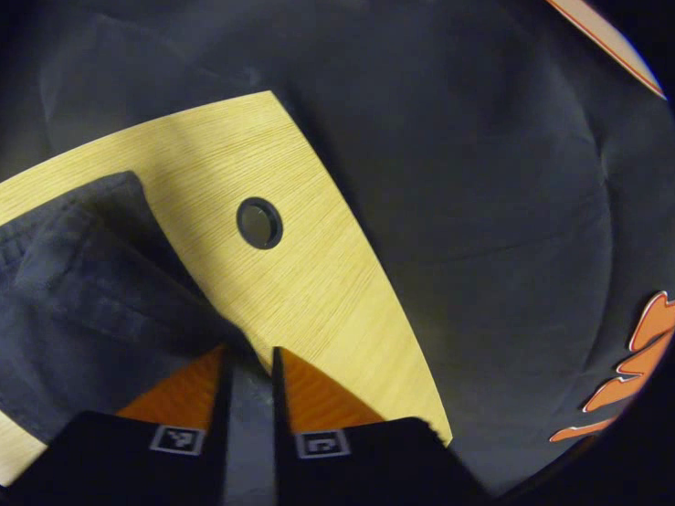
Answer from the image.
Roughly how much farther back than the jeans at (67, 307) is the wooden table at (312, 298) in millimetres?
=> About 200 mm.
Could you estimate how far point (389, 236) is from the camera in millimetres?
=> About 426 mm.
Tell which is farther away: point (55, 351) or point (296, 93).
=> Point (296, 93).
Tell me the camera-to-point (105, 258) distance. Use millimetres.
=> About 169 mm.
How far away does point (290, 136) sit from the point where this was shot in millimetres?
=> About 375 mm.
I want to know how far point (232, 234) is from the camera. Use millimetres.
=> About 274 mm.
